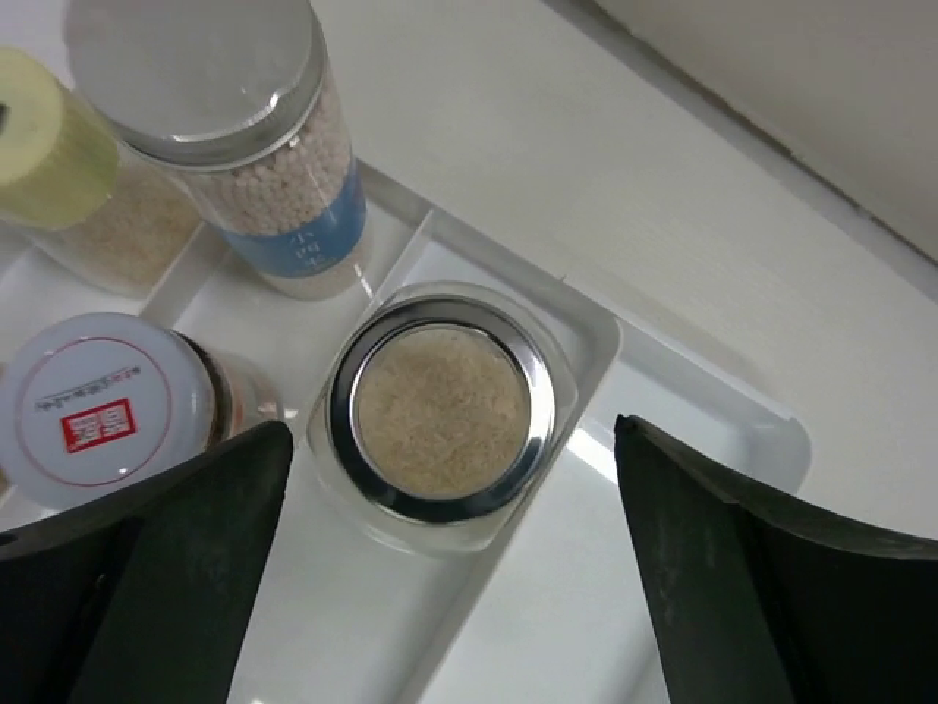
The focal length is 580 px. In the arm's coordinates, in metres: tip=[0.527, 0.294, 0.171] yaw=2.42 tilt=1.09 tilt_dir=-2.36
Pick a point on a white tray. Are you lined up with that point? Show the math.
White tray: at (362, 622)
Going straight down, the gripper lands at: (446, 437)
Gap right in the picture ≈ -0.032 m
Gap up in the picture ≈ -0.074 m
Picture right, in the arm's axes = (cos(yaw), sin(yaw)) = (cos(2.42), sin(2.42)) = (-0.751, 0.661)
Picture up, in the arm's axes = (-sin(yaw), cos(yaw)) = (-0.661, -0.751)
Move = gap right × picture right + gap up × picture up = -0.032 × (-0.751, 0.661) + (-0.074) × (-0.661, -0.751) = (0.073, 0.034) m
Goal = tip + move = (0.527, 0.294) + (0.073, 0.034) = (0.600, 0.328) m
Length of the move = √(0.073² + 0.034²) = 0.081 m
Lined up (within 0.02 m)? 0.081 ≥ 0.02, so no
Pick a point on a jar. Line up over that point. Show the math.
Jar: at (112, 399)
Going straight down, the gripper lands at: (446, 437)
Gap right in the picture ≈ -0.101 m
Gap up in the picture ≈ 0.013 m
Picture right, in the arm's axes = (cos(yaw), sin(yaw)) = (cos(2.42), sin(2.42)) = (-0.751, 0.661)
Picture up, in the arm's axes = (-sin(yaw), cos(yaw)) = (-0.661, -0.751)
Move = gap right × picture right + gap up × picture up = -0.101 × (-0.751, 0.661) + 0.013 × (-0.661, -0.751) = (0.067, -0.077) m
Goal = tip + move = (0.527, 0.294) + (0.067, -0.077) = (0.594, 0.217) m
Length of the move = √(0.067² + (-0.077)²) = 0.102 m
Lined up before the move (within 0.02 m)? 0.102 ≥ 0.02, so no
